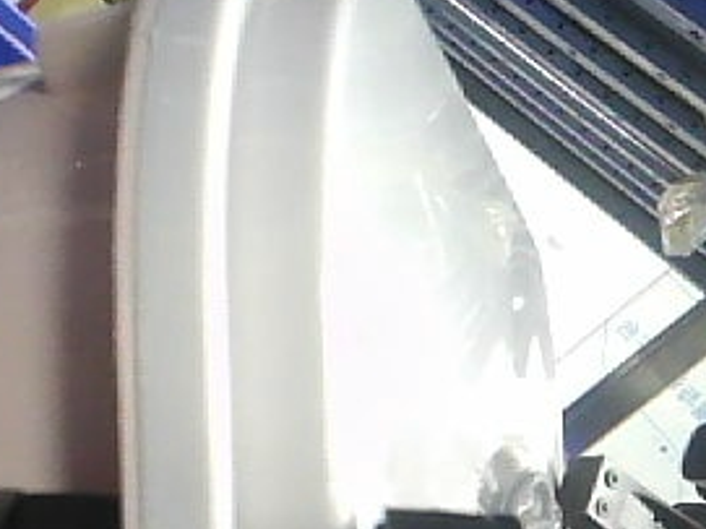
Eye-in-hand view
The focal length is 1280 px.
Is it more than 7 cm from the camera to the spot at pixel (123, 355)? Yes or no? yes
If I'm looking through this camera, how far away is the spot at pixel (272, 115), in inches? 4.3 in
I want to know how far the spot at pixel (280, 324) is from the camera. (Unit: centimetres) 10.1 cm
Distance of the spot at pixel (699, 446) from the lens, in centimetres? 54.0 cm
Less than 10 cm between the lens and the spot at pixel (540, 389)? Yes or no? no
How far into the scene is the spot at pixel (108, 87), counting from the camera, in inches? 4.9 in
